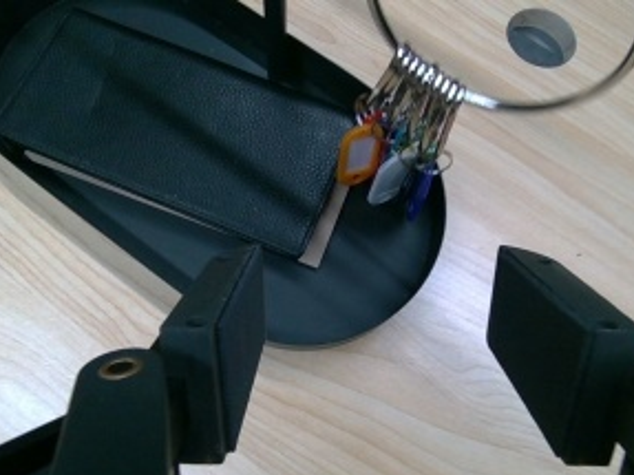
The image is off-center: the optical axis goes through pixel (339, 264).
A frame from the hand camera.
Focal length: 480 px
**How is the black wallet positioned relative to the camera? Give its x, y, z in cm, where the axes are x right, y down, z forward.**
(-7.9, -7.0, 26.4)

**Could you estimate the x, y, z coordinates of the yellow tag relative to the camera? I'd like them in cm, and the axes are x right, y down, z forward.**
(1.1, -6.3, 25.2)

